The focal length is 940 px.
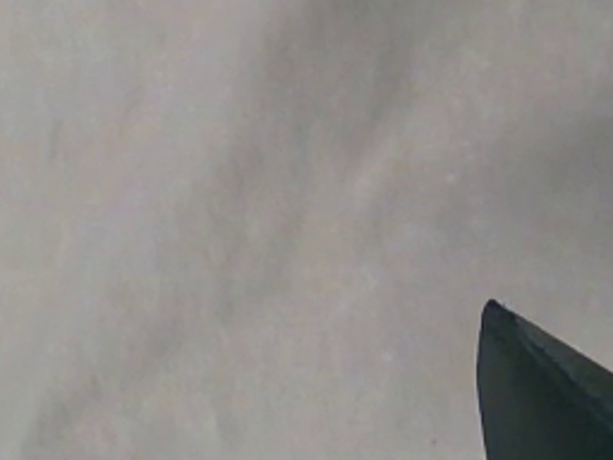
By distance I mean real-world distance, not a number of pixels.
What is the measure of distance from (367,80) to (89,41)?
0.250 ft

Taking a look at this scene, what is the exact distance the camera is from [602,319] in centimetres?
22.3

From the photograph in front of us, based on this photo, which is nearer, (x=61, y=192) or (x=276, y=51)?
(x=276, y=51)

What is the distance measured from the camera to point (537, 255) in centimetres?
22.5

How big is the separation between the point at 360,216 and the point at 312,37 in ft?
0.150

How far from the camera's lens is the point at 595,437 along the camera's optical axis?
3.84 inches

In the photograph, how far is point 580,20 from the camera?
21.3 cm

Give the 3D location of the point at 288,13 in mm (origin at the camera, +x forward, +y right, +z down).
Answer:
(231, -5, -53)

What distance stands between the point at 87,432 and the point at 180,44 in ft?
0.372

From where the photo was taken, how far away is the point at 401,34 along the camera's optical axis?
0.225 metres

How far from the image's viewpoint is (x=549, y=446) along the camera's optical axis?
4.43 inches

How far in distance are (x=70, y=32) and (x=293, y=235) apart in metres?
0.081

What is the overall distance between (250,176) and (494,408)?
4.62 inches

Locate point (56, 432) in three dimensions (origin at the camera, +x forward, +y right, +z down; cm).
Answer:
(27.1, -7.3, 5.9)

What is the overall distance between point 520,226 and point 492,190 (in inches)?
0.42

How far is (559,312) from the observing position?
0.740 feet

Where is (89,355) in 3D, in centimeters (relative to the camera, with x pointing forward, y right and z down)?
(26.4, -6.1, 3.5)

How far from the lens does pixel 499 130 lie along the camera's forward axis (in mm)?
222

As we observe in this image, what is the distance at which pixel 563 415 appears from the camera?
0.351 ft
